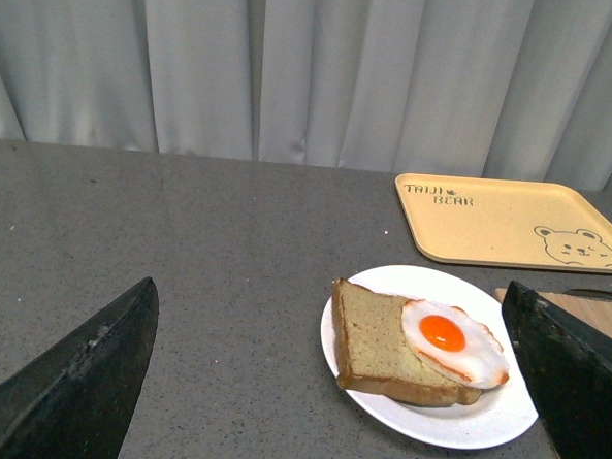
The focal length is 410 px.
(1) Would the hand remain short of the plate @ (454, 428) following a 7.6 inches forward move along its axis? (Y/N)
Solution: N
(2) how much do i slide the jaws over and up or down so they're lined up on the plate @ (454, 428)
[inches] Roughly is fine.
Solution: right by 5 inches and down by 10 inches
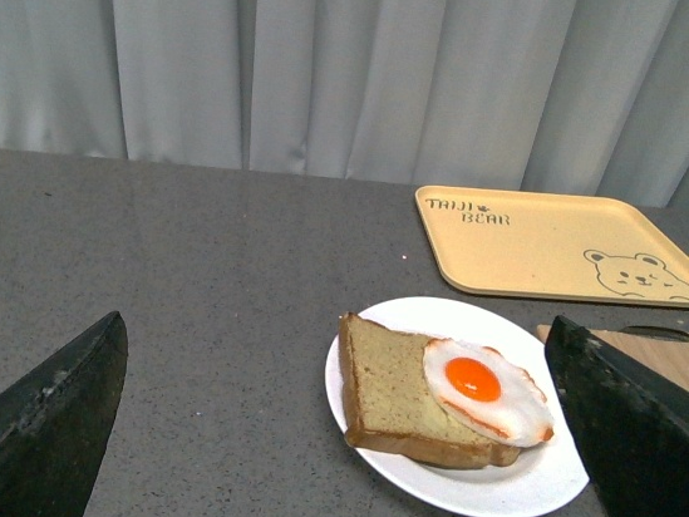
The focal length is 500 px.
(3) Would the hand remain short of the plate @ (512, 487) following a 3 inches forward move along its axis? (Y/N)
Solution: Y
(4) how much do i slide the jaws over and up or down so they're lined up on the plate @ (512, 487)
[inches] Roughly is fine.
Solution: right by 6 inches and down by 10 inches
